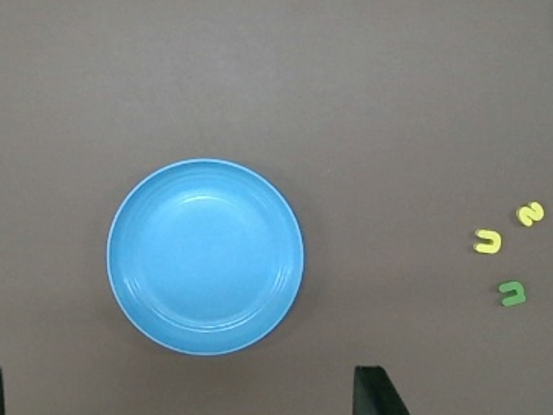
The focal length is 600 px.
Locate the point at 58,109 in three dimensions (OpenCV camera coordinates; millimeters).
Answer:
(-227, -102, 596)

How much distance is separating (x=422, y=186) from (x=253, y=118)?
18.7cm

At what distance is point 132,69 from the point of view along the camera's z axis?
0.598 metres

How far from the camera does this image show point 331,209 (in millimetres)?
626

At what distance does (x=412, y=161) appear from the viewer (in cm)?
62.7

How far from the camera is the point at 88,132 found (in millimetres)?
600

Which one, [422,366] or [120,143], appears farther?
[422,366]

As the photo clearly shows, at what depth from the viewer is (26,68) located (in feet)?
1.933

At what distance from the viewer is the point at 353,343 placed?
0.639 meters

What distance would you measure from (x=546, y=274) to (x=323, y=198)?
0.242 m

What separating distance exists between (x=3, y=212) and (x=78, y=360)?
0.573 ft

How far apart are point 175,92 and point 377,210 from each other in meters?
0.242

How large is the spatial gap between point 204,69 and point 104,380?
341 mm

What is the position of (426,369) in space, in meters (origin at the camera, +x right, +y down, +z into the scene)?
(0.153, 0.166, 0.647)

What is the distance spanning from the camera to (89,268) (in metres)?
0.612

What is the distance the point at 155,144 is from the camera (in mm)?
607

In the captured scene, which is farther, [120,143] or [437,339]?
[437,339]

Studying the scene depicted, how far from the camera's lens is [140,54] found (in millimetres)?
597

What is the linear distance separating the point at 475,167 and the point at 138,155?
0.349m

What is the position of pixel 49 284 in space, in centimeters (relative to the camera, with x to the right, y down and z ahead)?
(-23.8, 8.0, 61.0)
